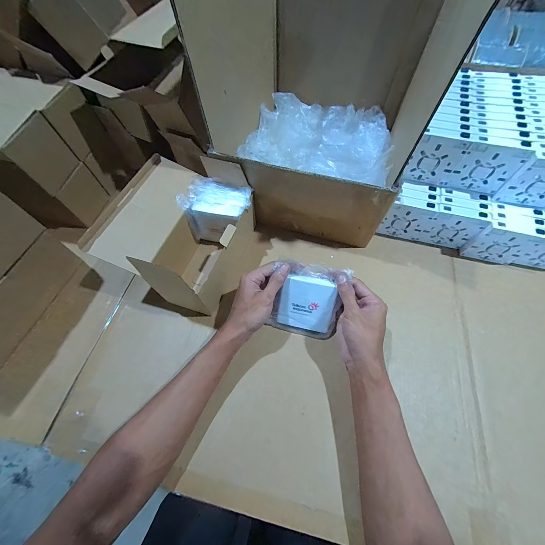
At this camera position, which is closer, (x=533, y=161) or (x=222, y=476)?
(x=222, y=476)

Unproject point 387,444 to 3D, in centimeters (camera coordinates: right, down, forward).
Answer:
(13.3, 19.9, 28.5)

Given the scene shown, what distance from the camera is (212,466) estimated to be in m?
0.327

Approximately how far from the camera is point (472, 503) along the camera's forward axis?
0.309 metres

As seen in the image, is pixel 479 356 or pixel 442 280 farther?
pixel 442 280

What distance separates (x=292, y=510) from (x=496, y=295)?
1.552 feet

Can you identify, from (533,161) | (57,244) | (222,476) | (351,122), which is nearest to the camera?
(222,476)

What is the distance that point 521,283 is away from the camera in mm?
448

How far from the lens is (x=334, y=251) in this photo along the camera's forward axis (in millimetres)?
486

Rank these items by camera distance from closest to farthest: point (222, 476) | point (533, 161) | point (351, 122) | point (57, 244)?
point (222, 476) < point (533, 161) < point (57, 244) < point (351, 122)

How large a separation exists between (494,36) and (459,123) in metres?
2.349

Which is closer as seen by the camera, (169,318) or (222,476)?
(222,476)

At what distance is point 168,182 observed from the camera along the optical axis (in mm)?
452

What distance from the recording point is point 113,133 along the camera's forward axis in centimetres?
51.1

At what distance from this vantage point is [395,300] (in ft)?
1.433

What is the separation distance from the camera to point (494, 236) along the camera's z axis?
42.4 cm

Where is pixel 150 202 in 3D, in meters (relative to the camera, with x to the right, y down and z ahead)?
(-0.211, -0.121, 0.424)

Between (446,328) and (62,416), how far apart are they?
2.011 ft

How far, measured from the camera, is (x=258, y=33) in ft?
1.369

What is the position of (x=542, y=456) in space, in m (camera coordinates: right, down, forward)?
(0.365, 0.249, 0.332)

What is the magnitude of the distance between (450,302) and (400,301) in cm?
9.2

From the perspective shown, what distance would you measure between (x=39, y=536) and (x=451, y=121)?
2.369 feet

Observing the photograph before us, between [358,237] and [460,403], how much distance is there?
30.3 centimetres
